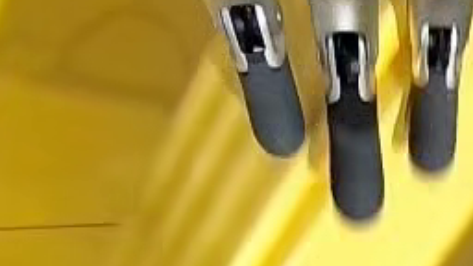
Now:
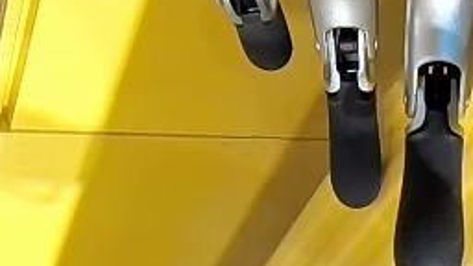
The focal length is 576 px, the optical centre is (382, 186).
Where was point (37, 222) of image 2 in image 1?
out of view
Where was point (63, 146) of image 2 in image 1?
out of view
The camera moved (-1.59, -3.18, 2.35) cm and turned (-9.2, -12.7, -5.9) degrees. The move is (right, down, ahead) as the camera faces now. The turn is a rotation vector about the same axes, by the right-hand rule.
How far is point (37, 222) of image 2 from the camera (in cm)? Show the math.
In image 1: out of view, so can't triangulate
Depth ≈ 58.8 cm
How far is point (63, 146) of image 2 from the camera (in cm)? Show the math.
In image 1: out of view, so can't triangulate
Depth ≈ 52.8 cm
